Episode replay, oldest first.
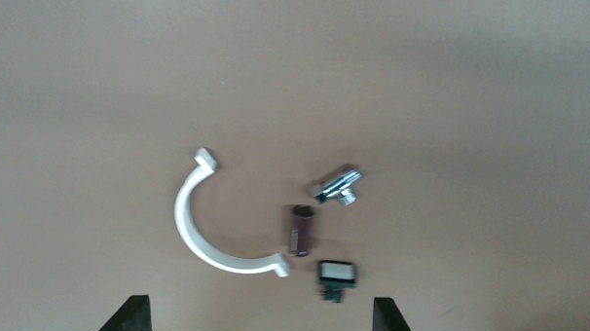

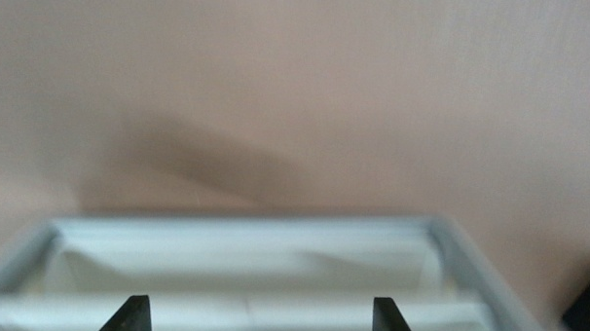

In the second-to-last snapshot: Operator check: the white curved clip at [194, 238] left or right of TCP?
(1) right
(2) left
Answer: (2) left
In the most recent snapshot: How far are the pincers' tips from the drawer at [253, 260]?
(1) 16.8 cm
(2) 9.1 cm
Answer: (2) 9.1 cm
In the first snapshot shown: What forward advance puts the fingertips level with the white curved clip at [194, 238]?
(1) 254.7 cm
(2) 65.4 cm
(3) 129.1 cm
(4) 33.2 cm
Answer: (4) 33.2 cm
